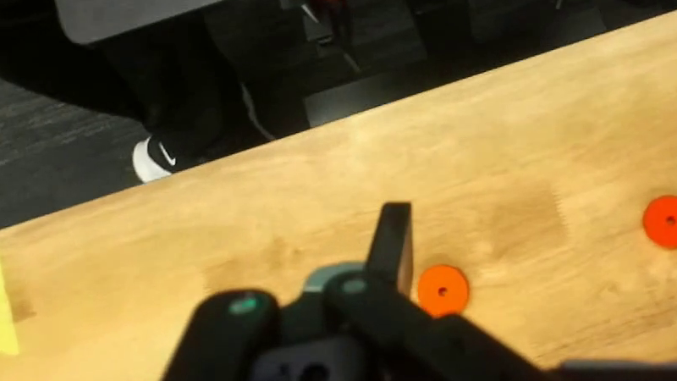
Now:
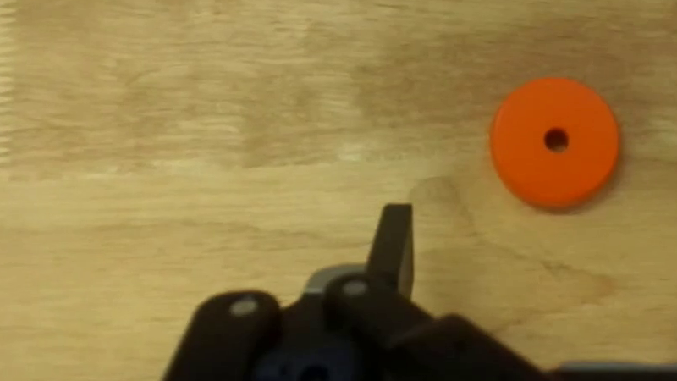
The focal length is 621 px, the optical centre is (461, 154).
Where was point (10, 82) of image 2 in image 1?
hidden
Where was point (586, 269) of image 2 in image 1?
hidden
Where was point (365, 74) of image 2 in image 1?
hidden
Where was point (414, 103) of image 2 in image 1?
hidden
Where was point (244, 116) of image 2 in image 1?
hidden
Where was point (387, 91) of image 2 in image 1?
hidden
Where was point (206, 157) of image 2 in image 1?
hidden
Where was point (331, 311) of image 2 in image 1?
on the gripper
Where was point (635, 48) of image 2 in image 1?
[471, 242]
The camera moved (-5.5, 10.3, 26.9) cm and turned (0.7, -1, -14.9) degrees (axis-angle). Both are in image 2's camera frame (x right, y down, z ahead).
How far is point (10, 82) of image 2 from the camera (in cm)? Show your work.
Same point in image 1: hidden, so can't triangulate
Depth by eye ≈ 19.6 cm
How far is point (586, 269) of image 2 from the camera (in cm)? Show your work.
Same point in image 1: hidden, so can't triangulate
Depth by eye ≈ 17.9 cm
